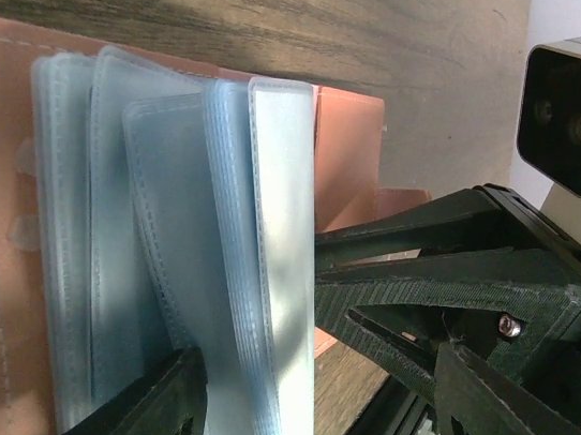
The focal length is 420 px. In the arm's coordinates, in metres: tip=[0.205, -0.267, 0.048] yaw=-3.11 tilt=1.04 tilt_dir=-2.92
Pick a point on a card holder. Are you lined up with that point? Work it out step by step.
Card holder: pixel (62, 76)
Spot straight below the gripper: (282, 358)
Error right in the image: about -0.029 m
Error up in the image: about 0.064 m
Image right, in the arm's axes = (cos(yaw), sin(yaw)) = (cos(-3.11), sin(-3.11)) = (-1.000, -0.032)
Image up, in the arm's axes = (-sin(yaw), cos(yaw)) = (0.032, -1.000)
Move = error right * image right + error up * image up = -0.029 * (-1.000, -0.032) + 0.064 * (0.032, -1.000) = (0.031, -0.063) m
New position = tip + move = (0.205, -0.267) + (0.031, -0.063) = (0.236, -0.330) m
Length of the move = sqrt(0.031^2 + (-0.063)^2) = 0.070 m
Lined up (within 0.02 m)? 0.070 >= 0.02, so no
